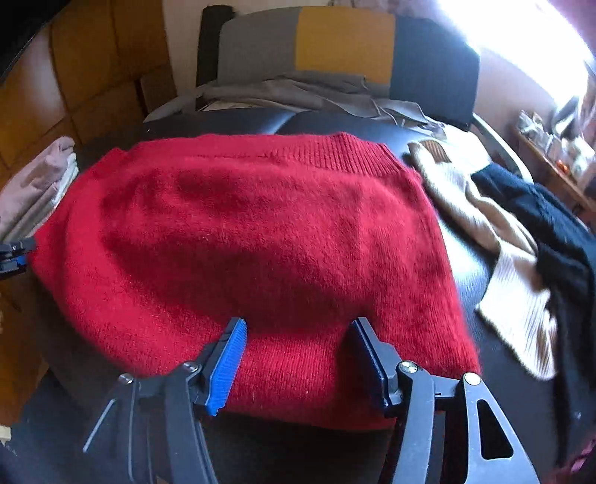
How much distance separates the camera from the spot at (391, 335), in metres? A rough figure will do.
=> About 0.11 m.
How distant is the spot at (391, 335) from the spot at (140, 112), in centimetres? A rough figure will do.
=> Best guess: 147 cm.
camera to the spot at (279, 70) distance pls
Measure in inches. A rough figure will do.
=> I'd estimate 28 in.
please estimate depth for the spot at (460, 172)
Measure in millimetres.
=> 240 mm from the camera.
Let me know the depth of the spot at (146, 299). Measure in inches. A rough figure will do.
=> 5 in or so.
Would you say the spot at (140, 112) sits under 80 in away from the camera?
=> yes
